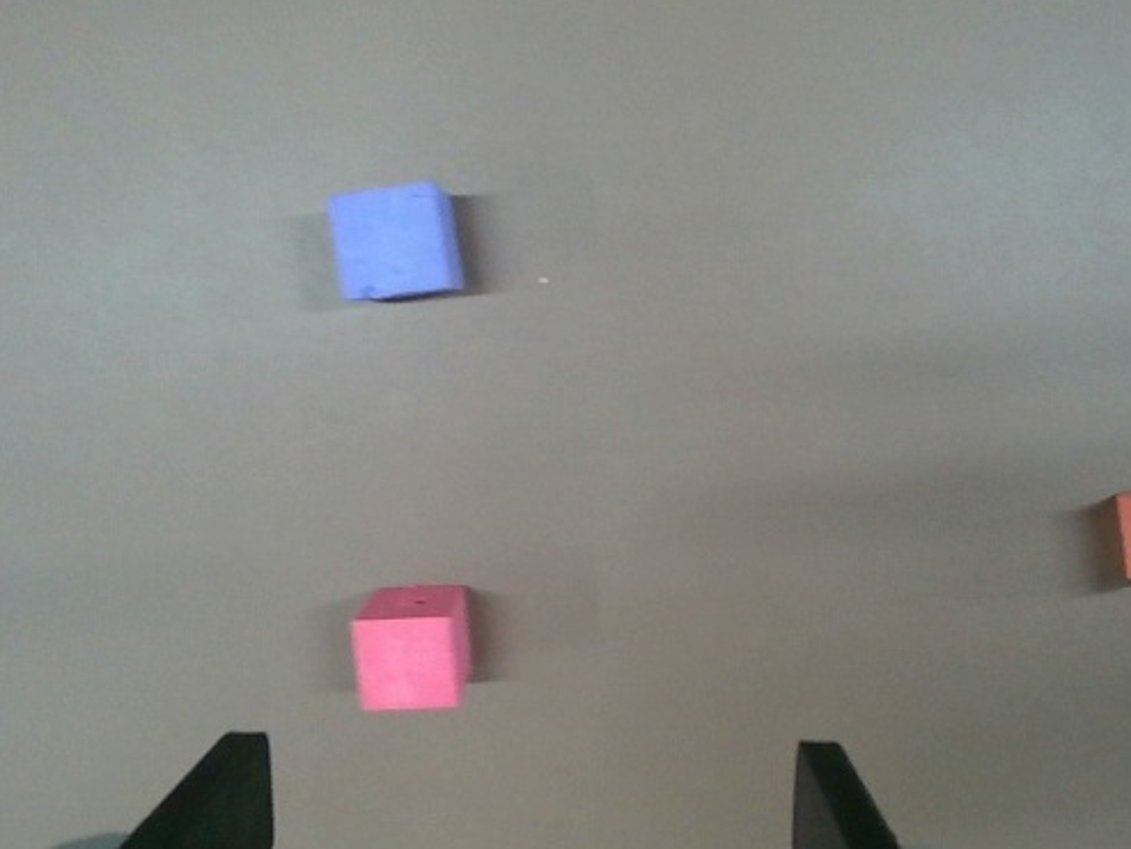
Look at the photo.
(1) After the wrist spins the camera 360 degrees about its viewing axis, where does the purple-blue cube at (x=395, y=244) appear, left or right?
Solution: Left
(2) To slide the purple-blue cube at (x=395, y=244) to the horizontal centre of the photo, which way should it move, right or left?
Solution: Right
